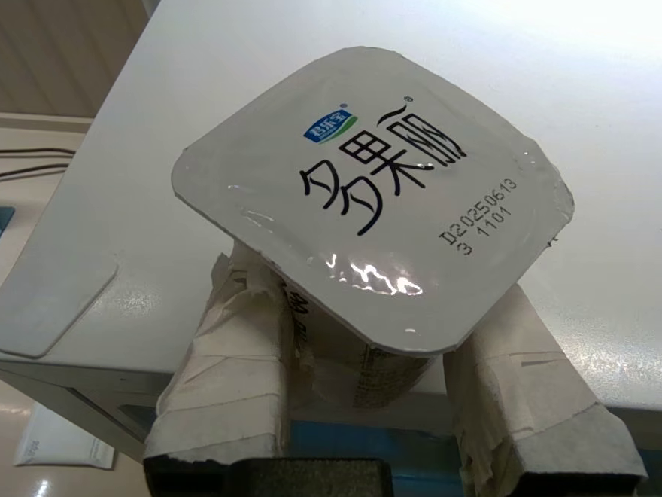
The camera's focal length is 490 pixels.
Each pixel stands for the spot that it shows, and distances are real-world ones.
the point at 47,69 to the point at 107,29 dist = 0.163 m
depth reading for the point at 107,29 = 0.746 m
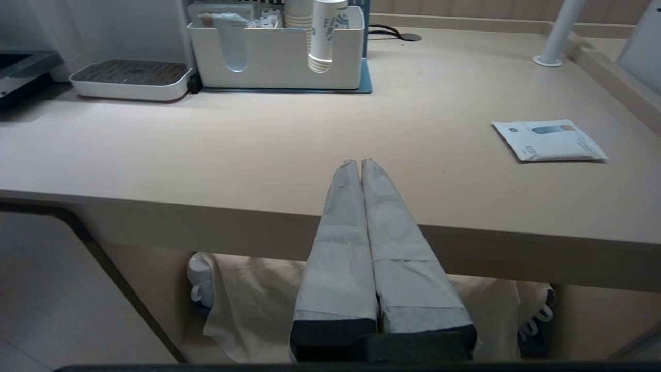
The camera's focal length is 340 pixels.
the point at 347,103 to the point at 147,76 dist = 0.347 m
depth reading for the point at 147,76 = 0.580 m
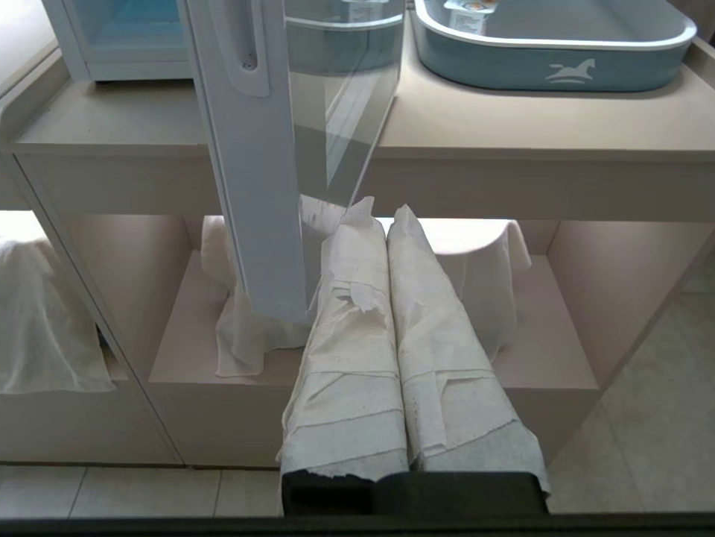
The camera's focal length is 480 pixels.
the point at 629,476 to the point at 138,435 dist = 1.162 m
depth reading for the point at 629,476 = 1.200 m
